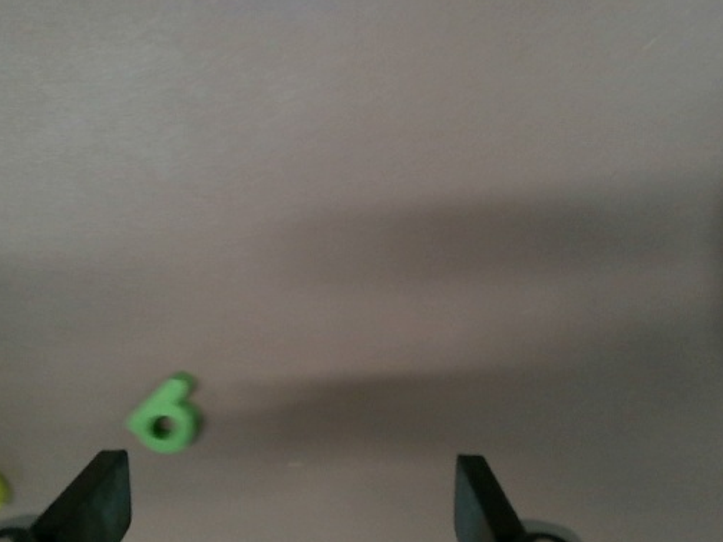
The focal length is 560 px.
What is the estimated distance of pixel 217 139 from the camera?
210 mm

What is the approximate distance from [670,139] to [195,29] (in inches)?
7.07

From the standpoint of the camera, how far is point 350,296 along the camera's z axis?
0.221 metres

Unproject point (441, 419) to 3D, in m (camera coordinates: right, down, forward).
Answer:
(0.033, 0.061, 0.231)

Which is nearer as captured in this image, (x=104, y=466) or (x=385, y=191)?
(x=104, y=466)

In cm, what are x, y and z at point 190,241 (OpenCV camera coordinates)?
(-6.8, -1.2, 21.8)

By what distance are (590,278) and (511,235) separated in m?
0.035

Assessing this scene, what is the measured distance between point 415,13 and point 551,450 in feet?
0.591

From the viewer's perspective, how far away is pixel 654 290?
0.218m

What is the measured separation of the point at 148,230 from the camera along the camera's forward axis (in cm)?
21.7

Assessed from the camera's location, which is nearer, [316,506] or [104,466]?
[104,466]

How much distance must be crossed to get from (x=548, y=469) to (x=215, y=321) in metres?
0.151

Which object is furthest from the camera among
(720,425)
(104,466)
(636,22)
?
(720,425)

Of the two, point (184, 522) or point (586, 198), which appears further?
point (184, 522)

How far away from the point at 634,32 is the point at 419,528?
0.213 m

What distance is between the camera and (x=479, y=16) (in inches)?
7.85

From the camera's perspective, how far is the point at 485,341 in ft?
0.735

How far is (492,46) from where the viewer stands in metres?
0.201

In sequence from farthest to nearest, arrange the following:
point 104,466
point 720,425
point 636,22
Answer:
1. point 720,425
2. point 636,22
3. point 104,466

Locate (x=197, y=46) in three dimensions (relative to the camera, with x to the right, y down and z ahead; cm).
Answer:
(-6.1, -8.4, 20.3)

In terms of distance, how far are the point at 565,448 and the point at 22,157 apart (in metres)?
0.249

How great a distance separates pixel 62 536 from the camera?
0.111 m

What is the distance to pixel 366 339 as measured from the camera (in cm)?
22.5
